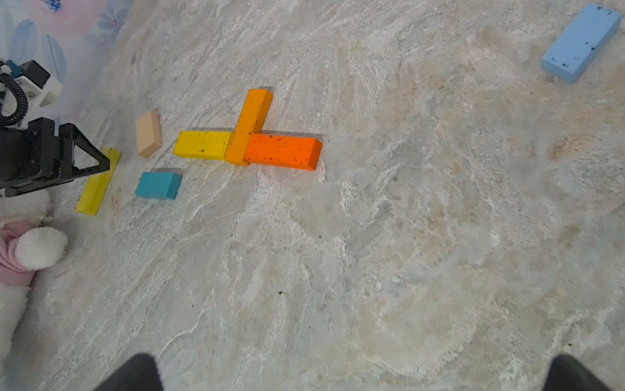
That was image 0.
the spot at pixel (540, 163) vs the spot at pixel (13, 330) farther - The spot at pixel (13, 330).
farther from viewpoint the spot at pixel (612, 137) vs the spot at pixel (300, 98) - The spot at pixel (300, 98).
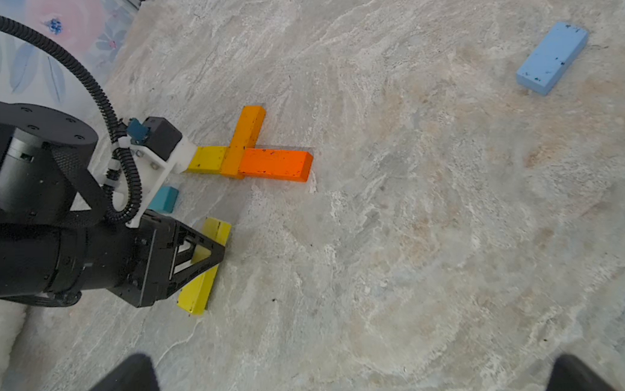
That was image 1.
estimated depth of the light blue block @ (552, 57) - 32.8 cm.
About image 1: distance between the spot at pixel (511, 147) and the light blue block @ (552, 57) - 8.4 cm.
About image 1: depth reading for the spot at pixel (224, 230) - 46.8 cm.
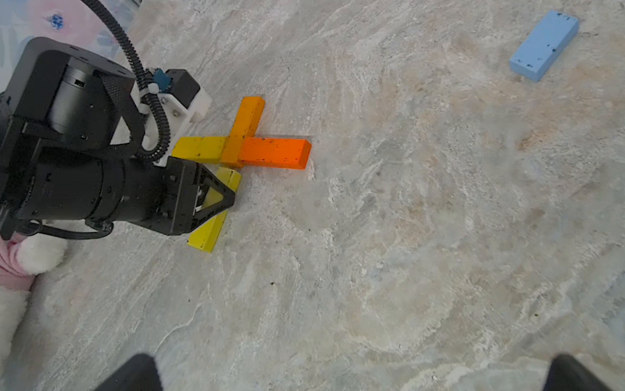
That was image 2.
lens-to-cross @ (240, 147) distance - 49.2 cm.
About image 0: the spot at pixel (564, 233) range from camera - 28.5 cm.
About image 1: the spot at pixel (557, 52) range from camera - 32.8 cm.
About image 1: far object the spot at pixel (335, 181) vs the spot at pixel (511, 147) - The spot at pixel (335, 181).
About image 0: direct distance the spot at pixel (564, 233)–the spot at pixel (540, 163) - 5.4 cm.
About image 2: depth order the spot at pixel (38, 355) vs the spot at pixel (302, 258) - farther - The spot at pixel (38, 355).
